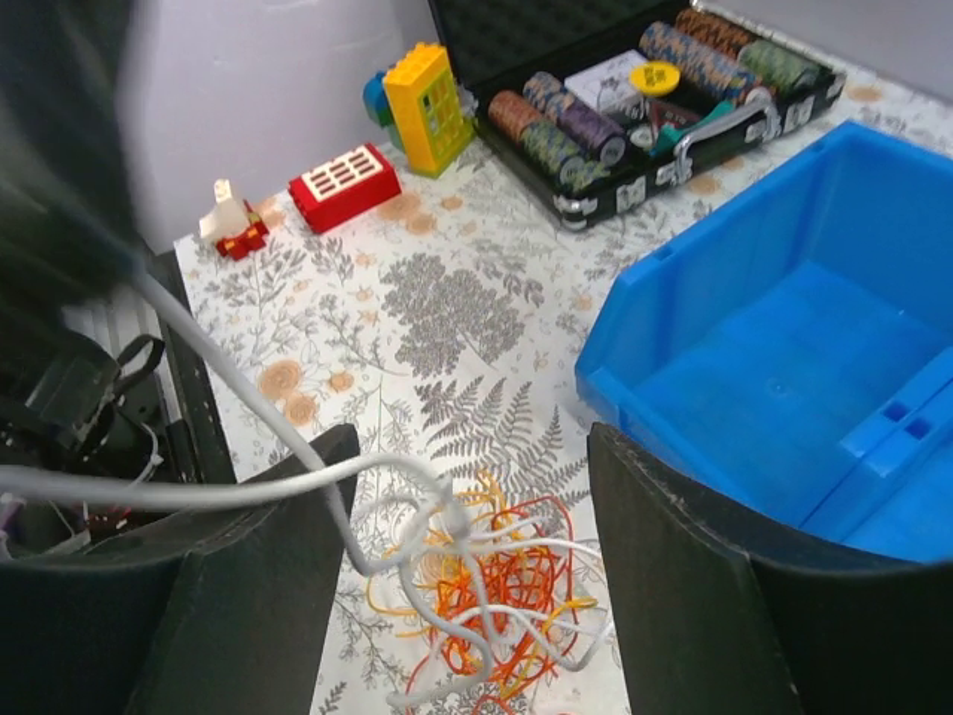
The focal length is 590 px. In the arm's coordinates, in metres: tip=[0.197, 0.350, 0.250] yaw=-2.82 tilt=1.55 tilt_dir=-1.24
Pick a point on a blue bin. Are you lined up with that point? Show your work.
Blue bin: pixel (772, 350)
Spot straight below the gripper: (550, 651)
Gap right in the picture: about 0.169 m
Gap up in the picture: about 0.188 m
Picture right, in the arm's axes = (cos(yaw), sin(yaw)) = (cos(-2.82), sin(-2.82)) = (-0.949, -0.316)
Picture up, in the arm's axes = (-sin(yaw), cos(yaw)) = (0.316, -0.949)
Move = gap right * picture right + gap up * picture up = 0.169 * (-0.949, -0.316) + 0.188 * (0.316, -0.949) = (-0.101, -0.232) m
New position = tip + move = (0.197, 0.350) + (-0.101, -0.232) = (0.096, 0.118) m
Length of the move = sqrt((-0.101)^2 + (-0.232)^2) = 0.253 m
Lined up (within 0.02 m)? 0.253 >= 0.02, so no
